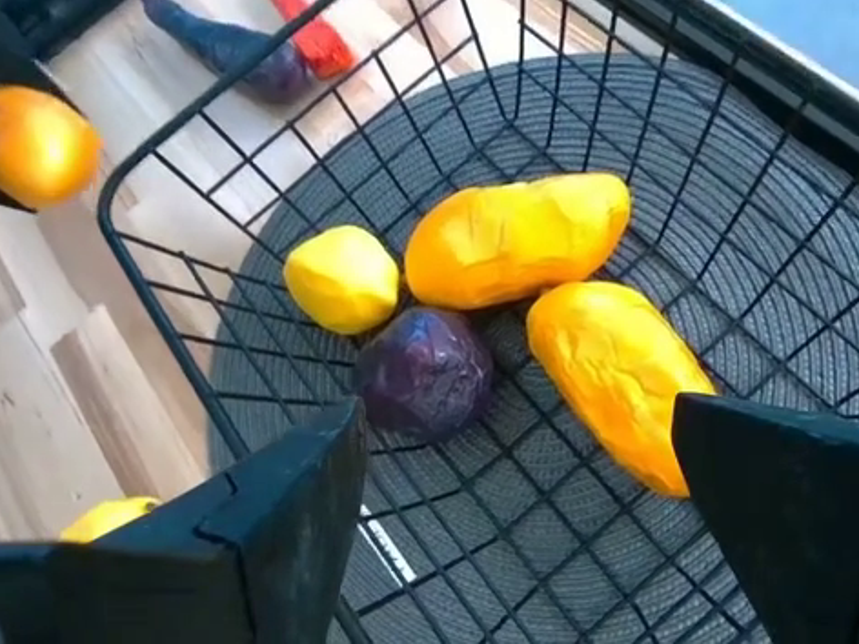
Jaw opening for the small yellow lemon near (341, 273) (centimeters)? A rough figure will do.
5 centimeters
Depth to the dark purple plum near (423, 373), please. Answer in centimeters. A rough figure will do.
26 centimeters
